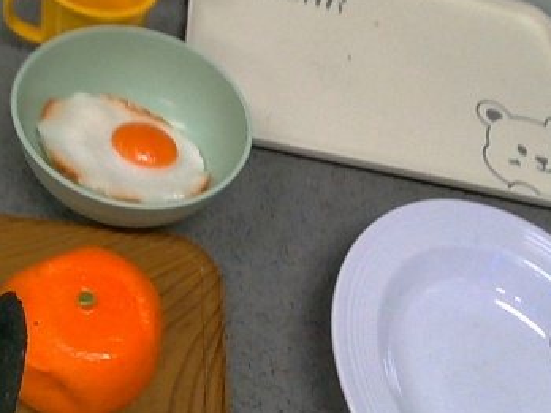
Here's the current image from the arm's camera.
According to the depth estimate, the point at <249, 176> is 42.2 cm from the camera.
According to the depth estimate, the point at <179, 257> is 34.7 cm from the camera.
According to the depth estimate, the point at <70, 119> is 36.0 cm from the camera.
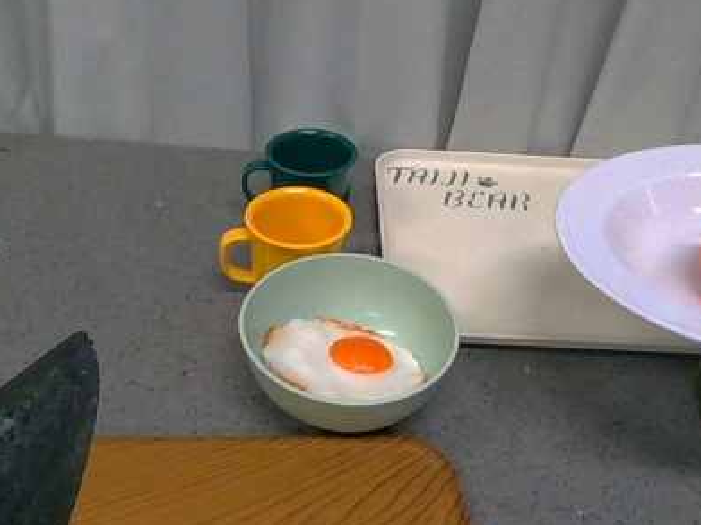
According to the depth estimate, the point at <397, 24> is 63.4 cm from the camera.
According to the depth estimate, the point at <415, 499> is 38.8 cm from the camera.
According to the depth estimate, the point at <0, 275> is 53.8 cm from the camera.
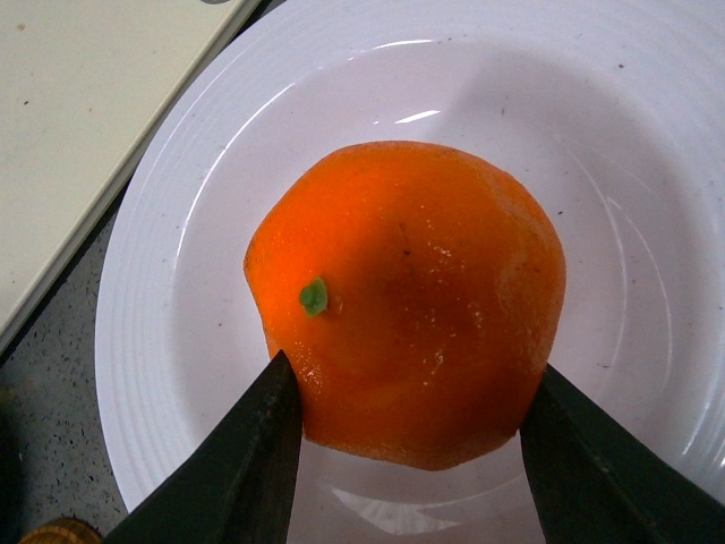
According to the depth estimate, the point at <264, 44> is 16.8 cm from the camera.
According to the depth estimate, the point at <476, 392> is 7.5 cm from the camera.
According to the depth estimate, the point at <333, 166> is 9.0 cm from the camera.
